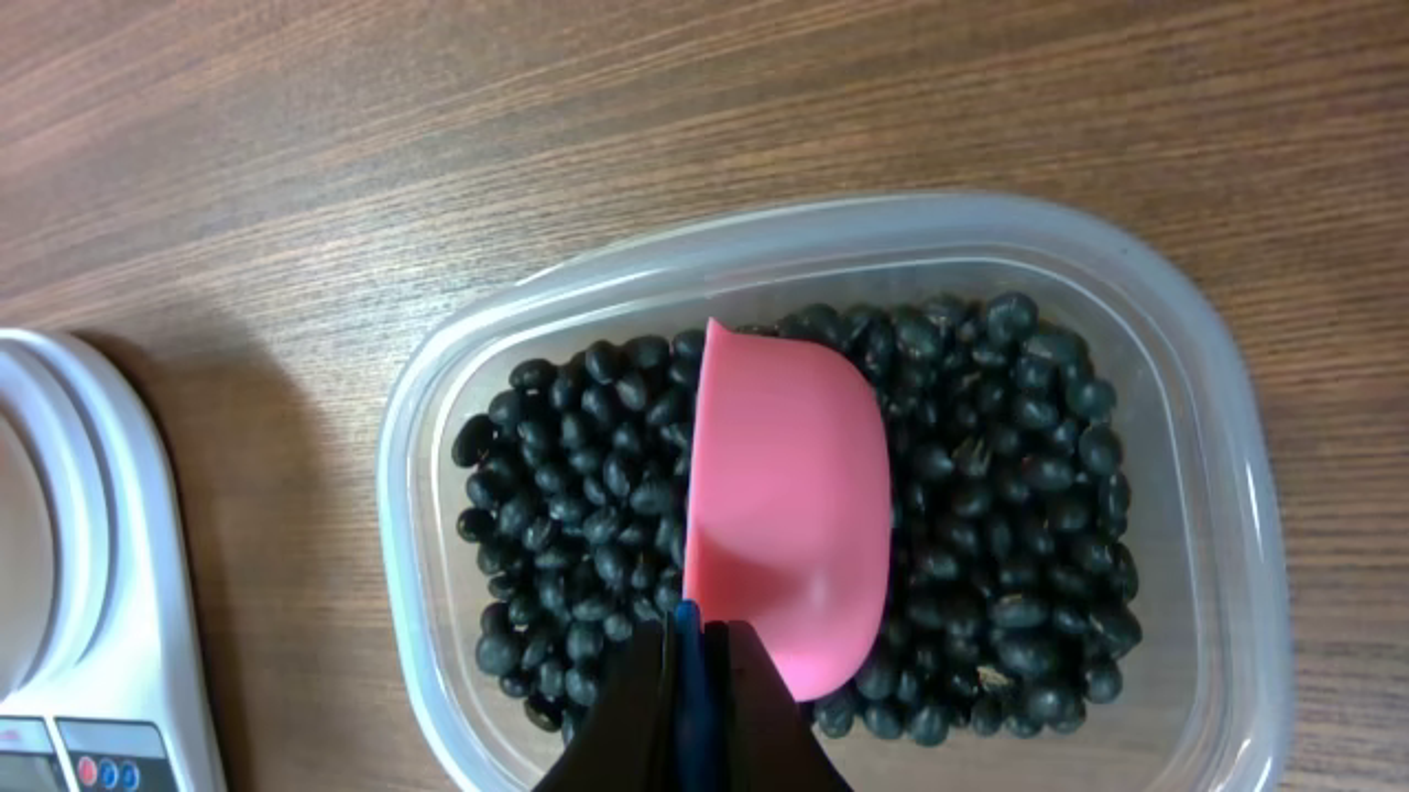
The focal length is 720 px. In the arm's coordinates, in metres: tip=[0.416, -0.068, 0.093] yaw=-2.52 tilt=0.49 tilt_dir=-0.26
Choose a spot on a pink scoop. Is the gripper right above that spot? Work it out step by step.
Pink scoop: at (791, 518)
Where the gripper would land: (743, 599)
Offset right in the image ≈ 0.006 m
Offset up in the image ≈ 0.013 m
Image right, in the arm's axes = (cos(yaw), sin(yaw)) = (cos(-2.52), sin(-2.52)) = (-0.813, -0.582)
Image up, in the arm's axes = (-sin(yaw), cos(yaw)) = (0.582, -0.813)
Move = offset right · image right + offset up · image up = 0.006 · (-0.813, -0.582) + 0.013 · (0.582, -0.813) = (0.003, -0.014) m
Goal = tip + move = (0.416, -0.068) + (0.003, -0.014) = (0.419, -0.082) m
Distance to move = √(0.003² + (-0.014)²) = 0.014 m
Lined up (within 0.02 m)? 0.014 < 0.02, so yes
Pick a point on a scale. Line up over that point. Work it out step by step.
Scale: at (89, 595)
Where the gripper would land: (743, 599)
Offset right in the image ≈ -0.263 m
Offset up in the image ≈ -0.050 m
Image right, in the arm's axes = (cos(yaw), sin(yaw)) = (cos(-2.52), sin(-2.52)) = (-0.813, -0.582)
Image up, in the arm's axes = (-sin(yaw), cos(yaw)) = (0.582, -0.813)
Move = offset right · image right + offset up · image up = -0.263 · (-0.813, -0.582) + (-0.050) · (0.582, -0.813) = (0.185, 0.194) m
Goal = tip + move = (0.416, -0.068) + (0.185, 0.194) = (0.601, 0.126) m
Distance to move = √(0.185² + 0.194²) = 0.268 m
Already lined up (within 0.02 m)? 0.268 ≥ 0.02, so no
